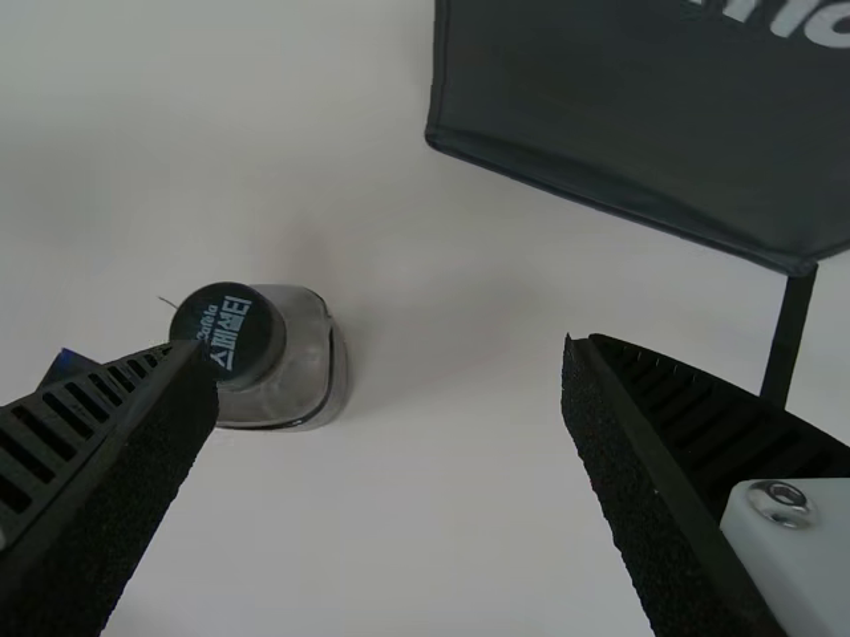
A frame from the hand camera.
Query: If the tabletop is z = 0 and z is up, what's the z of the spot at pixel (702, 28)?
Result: It's 17.3 cm up.
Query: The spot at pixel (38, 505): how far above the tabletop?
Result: It's 27.7 cm up.
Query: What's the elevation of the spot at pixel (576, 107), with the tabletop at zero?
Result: Its height is 9.3 cm.
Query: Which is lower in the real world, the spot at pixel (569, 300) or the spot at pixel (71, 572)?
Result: It's the spot at pixel (569, 300).
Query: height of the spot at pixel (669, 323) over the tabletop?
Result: It's 0.0 cm up.
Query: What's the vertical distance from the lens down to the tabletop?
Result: It's 34.9 cm up.
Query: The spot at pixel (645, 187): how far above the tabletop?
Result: It's 4.0 cm up.
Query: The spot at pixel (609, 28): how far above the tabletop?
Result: Its height is 15.6 cm.
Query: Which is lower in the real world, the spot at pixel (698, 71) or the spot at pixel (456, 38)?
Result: It's the spot at pixel (456, 38).
